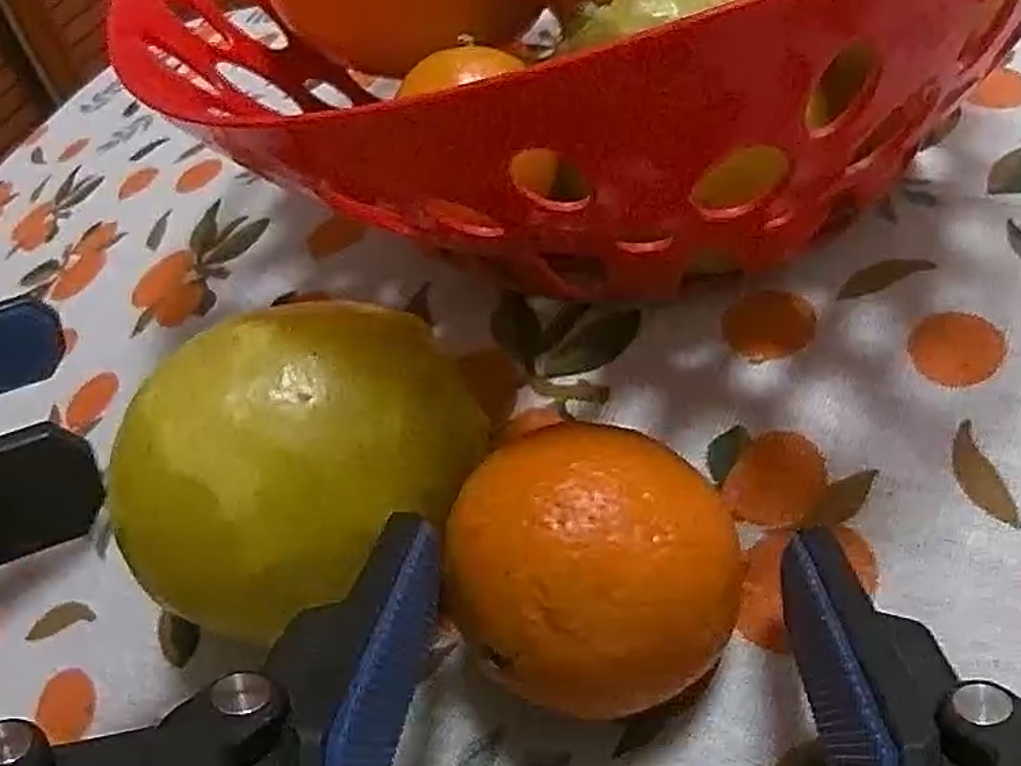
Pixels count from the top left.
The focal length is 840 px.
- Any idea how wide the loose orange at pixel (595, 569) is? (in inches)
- 2 in, roughly.
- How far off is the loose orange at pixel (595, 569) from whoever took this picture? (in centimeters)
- Estimated at 11 cm.
